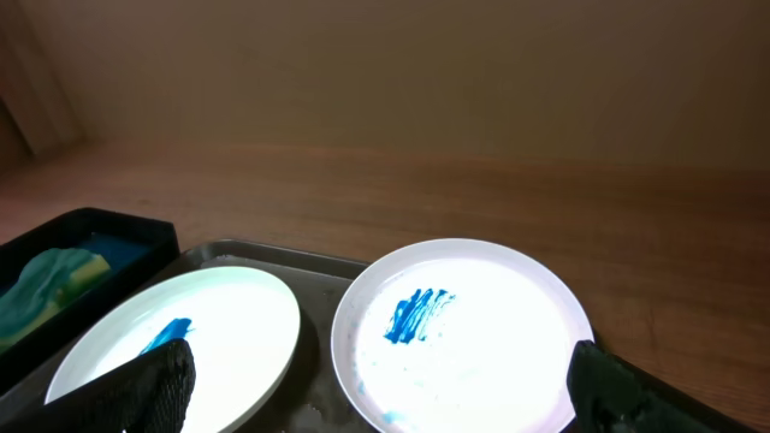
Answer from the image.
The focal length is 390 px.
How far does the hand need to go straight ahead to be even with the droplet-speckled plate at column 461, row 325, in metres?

approximately 0.170 m

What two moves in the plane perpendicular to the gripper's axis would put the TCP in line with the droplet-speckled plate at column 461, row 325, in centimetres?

6.1 cm to the right / 13.4 cm down

